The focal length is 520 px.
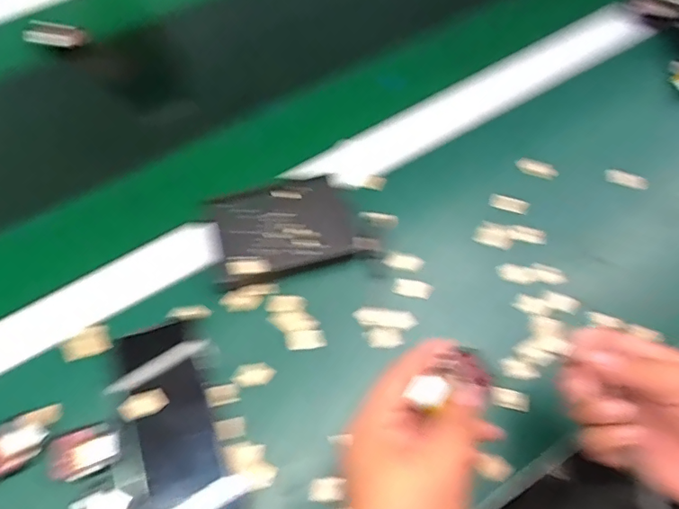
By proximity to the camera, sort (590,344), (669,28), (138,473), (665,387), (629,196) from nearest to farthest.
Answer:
(665,387) < (590,344) < (138,473) < (629,196) < (669,28)

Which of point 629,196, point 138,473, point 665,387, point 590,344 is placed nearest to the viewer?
point 665,387

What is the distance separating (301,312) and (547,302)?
222mm

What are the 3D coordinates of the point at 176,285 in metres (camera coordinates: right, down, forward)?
(-0.148, 0.028, 0.464)

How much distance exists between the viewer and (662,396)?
0.322m

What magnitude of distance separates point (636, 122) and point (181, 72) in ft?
2.882

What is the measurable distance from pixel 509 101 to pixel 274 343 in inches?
16.87

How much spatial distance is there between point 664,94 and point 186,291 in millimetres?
554

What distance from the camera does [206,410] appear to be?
0.413 m

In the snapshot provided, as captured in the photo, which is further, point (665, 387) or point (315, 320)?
point (315, 320)

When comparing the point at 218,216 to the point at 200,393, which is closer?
the point at 200,393

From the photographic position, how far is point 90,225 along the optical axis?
0.528 meters

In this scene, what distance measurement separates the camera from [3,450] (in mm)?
388

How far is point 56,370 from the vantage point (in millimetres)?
425

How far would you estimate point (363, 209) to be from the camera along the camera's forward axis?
1.693 ft

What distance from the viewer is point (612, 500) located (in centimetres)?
37.3

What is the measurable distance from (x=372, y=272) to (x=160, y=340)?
0.644ft

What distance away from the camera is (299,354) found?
440mm

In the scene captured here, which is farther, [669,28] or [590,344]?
[669,28]

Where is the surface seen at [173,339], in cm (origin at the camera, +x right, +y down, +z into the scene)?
(-14.4, 7.3, 44.0)

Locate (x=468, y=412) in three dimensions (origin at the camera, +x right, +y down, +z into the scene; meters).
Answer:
(0.082, 0.101, 0.333)

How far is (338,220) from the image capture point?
0.488 metres

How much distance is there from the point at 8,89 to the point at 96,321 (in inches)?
20.23
